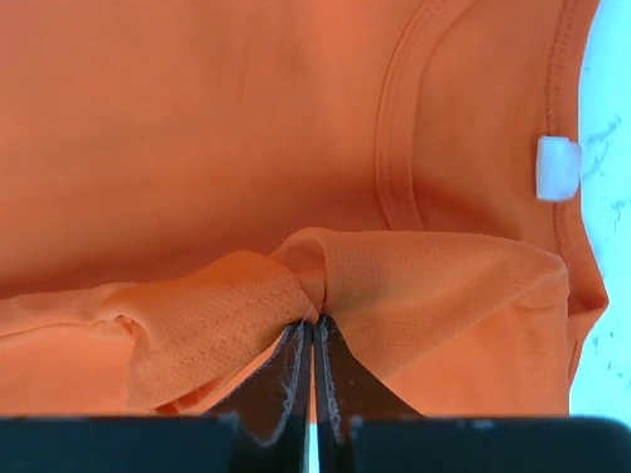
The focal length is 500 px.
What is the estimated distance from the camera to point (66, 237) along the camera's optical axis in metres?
0.227

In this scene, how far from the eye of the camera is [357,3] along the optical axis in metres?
0.206

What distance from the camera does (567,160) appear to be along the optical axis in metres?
0.204

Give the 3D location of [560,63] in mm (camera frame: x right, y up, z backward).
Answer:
(103, 73, -208)

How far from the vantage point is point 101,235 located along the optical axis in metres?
0.227

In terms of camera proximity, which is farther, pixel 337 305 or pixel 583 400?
pixel 583 400

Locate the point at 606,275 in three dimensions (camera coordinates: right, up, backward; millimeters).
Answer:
(137, -19, -229)

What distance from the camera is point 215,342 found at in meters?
0.151

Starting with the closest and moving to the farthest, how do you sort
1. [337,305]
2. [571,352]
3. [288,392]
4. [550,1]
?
[288,392] → [337,305] → [550,1] → [571,352]

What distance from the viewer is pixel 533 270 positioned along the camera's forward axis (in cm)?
17.2

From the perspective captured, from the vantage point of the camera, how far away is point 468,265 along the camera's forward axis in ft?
0.545

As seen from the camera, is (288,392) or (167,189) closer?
(288,392)

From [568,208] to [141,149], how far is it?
0.629 feet

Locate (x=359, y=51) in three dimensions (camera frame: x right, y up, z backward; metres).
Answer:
(0.018, 0.078, -0.210)

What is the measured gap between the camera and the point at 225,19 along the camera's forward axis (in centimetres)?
20.8

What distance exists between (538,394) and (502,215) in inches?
3.14

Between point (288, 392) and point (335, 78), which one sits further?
point (335, 78)

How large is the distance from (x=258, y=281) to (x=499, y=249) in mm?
83

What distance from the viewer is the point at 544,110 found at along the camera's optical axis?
212mm

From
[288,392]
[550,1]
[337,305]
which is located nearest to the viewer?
[288,392]

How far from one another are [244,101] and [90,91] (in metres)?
0.066

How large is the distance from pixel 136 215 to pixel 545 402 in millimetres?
199

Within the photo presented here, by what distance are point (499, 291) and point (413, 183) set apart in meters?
0.068
